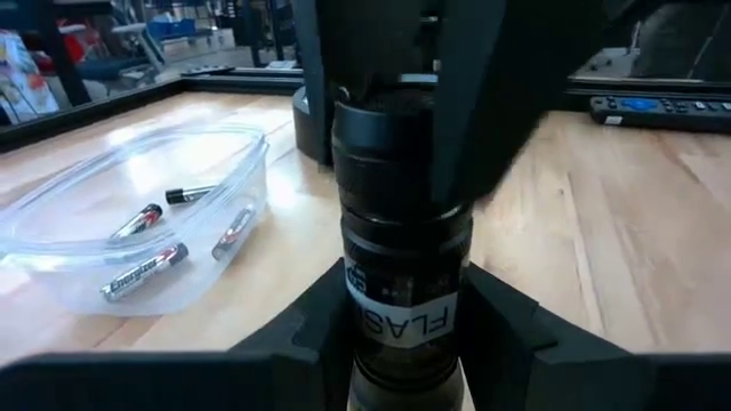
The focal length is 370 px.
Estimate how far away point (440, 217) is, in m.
0.07
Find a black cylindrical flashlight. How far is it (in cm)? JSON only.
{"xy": [407, 233], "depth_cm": 6.8}
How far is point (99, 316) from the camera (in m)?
0.17
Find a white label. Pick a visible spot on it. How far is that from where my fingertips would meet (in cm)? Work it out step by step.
Where the fingertips would meet: at (403, 274), depth ≈ 11.0 cm
White label: at (402, 327), depth ≈ 7.6 cm
Forward = object depth − fingertip depth = 7.6 − 11.0 = -3.4 cm
Right of the fingertips ≈ -0.3 cm
Down from the fingertips ≈ 0.5 cm
Total distance = √(forward² + right² + down²) = √((-3.4)² + (-0.3)² + 0.5²) = 3.4 cm
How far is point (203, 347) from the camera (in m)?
0.15
